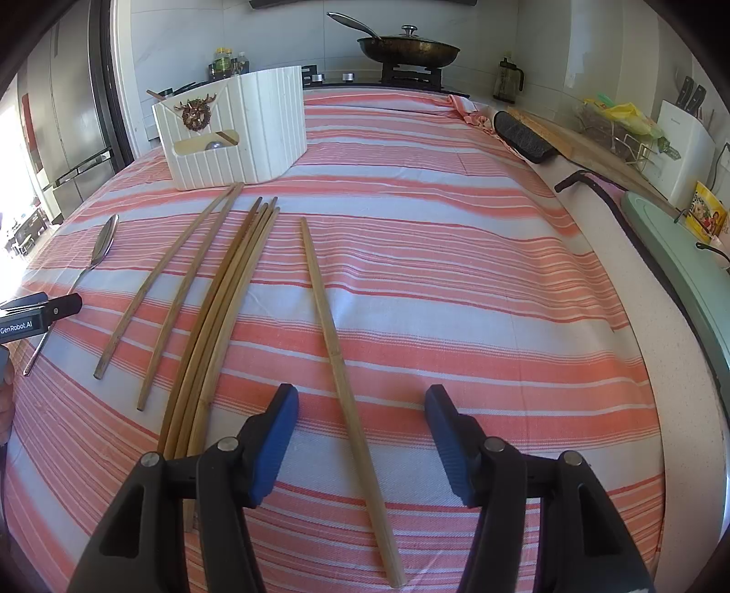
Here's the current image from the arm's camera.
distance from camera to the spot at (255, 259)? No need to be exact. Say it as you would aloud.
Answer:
eighteen centimetres
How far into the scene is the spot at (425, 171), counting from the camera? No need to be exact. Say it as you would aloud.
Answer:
twenty-seven centimetres
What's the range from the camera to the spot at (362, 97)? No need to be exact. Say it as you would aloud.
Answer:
forty-nine centimetres
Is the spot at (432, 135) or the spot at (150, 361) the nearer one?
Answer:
the spot at (150, 361)
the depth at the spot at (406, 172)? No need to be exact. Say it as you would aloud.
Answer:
twenty-six centimetres
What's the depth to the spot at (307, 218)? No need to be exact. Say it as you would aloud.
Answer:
twenty-one centimetres
